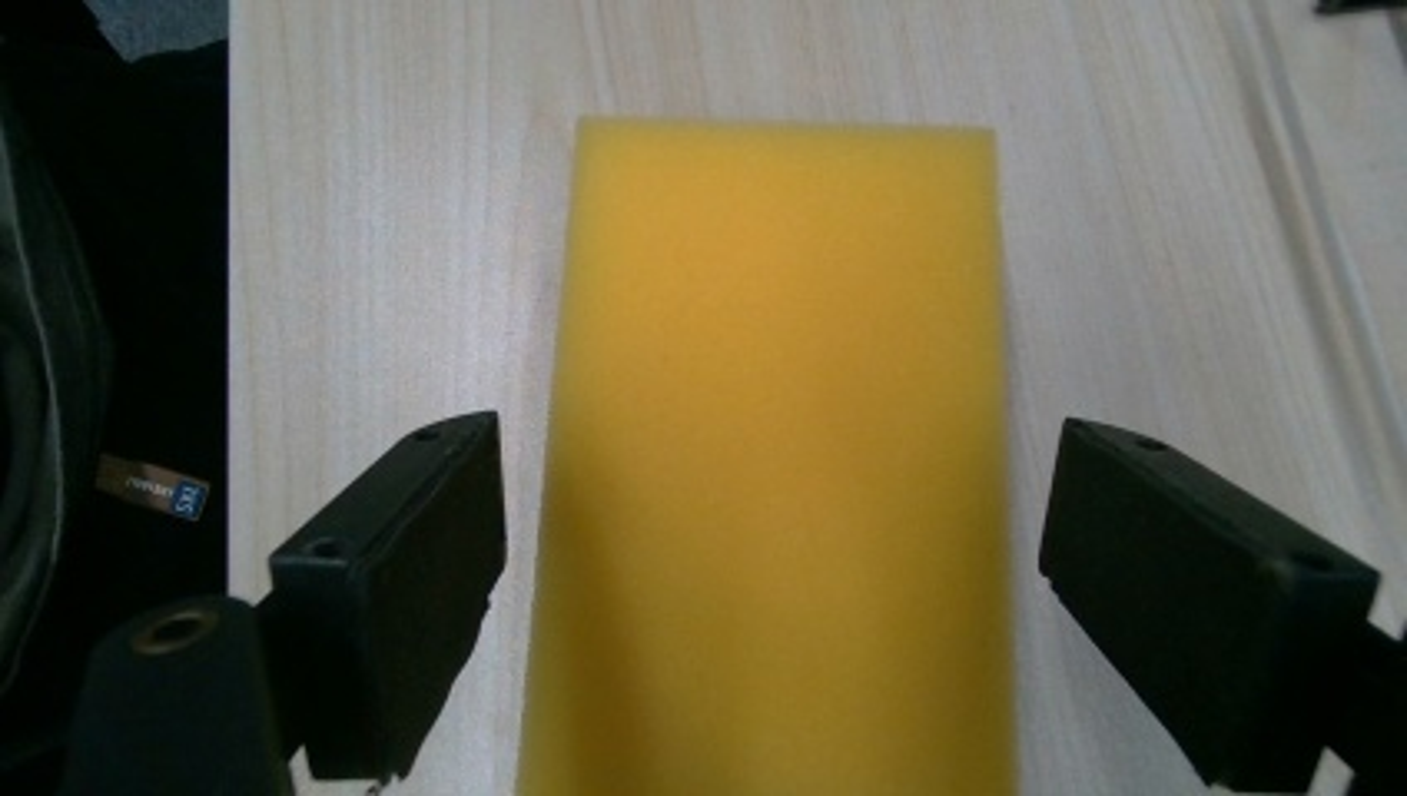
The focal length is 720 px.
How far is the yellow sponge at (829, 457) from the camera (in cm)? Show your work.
Real size ≈ 6.4 cm
Edges: (549, 457), (1003, 457)
Size in the image = 1003 - 549 = 454 px
Depth = focal length · real size / size in the image = 720 · 6.4 / 454 = 10.1 cm
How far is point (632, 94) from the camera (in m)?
0.157
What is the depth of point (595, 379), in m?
0.110
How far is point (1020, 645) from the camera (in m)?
0.132
